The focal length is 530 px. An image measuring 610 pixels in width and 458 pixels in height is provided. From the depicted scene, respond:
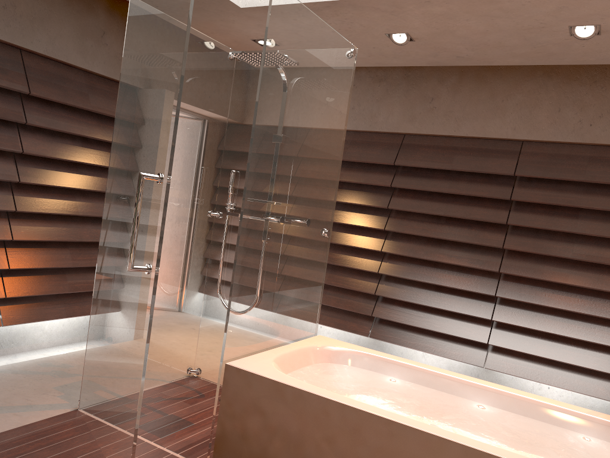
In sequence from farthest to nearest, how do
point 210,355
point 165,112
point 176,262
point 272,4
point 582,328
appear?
1. point 582,328
2. point 210,355
3. point 176,262
4. point 272,4
5. point 165,112

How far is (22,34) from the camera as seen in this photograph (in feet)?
11.0

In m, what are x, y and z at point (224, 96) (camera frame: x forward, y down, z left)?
(3.47, -0.87, 0.53)

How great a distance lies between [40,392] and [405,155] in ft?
10.6

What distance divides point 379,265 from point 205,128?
80.2 inches

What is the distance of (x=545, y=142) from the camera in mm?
4107

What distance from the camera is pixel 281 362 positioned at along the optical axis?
2598mm

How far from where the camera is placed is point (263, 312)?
8.55ft

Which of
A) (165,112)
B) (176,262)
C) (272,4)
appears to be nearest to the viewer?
(165,112)

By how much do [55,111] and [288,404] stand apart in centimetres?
266

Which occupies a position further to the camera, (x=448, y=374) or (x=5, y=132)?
(x=5, y=132)

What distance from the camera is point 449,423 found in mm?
2257

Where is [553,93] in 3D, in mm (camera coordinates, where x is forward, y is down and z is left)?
(4017, -1026, -1887)

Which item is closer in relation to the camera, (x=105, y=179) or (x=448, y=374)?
(x=448, y=374)

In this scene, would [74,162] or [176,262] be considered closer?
[176,262]

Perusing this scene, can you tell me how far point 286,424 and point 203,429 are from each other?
0.79 m

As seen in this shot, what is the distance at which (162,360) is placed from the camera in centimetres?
332

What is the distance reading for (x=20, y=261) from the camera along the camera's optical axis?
3508 millimetres

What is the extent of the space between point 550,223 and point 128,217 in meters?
3.05

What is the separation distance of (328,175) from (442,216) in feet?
5.80

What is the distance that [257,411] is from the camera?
2278mm

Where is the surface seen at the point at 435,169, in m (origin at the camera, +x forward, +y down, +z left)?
(4.47, -0.51, -1.11)

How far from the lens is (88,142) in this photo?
12.8 feet
